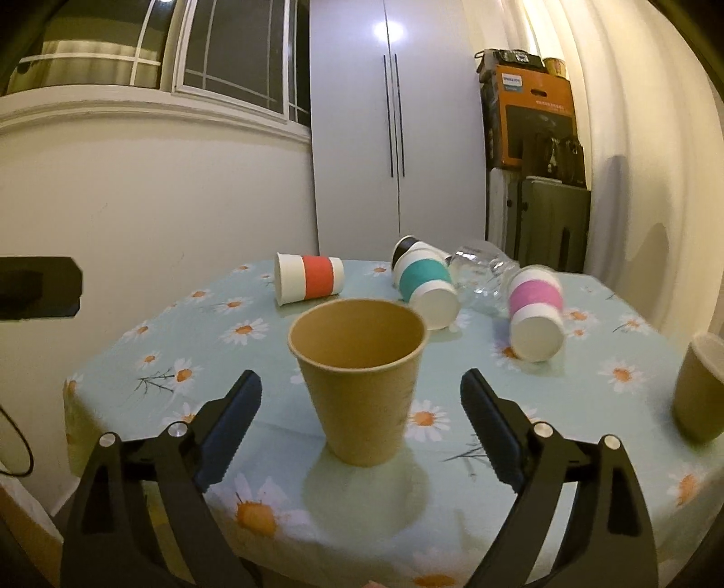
Looking at this photo, would you say pixel <195, 200> is nearer to the camera than pixel <284, 387>? Answer yes or no. Answer: No.
Need depth of pixel <532, 373> from the camera. Measure in m. Number only. Answer: 0.211
How far is pixel <350, 344> from where the picture was taken? Measure in m. Number only. Answer: 0.166
whether pixel <264, 158> is farther from the viewer than pixel <288, 386>
Answer yes or no. Answer: Yes.
What distance separates pixel <370, 330> from the camera? Measure in m. Number only. Answer: 0.164
